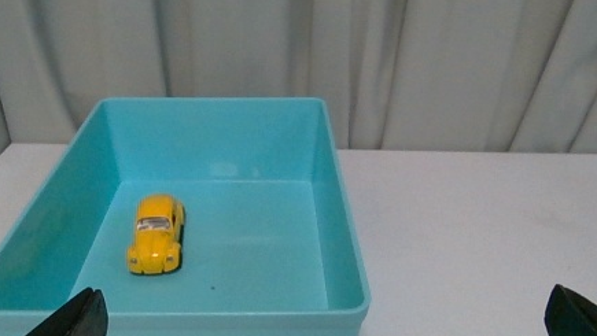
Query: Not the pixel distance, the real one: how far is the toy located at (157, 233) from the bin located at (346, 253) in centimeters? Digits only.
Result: 19
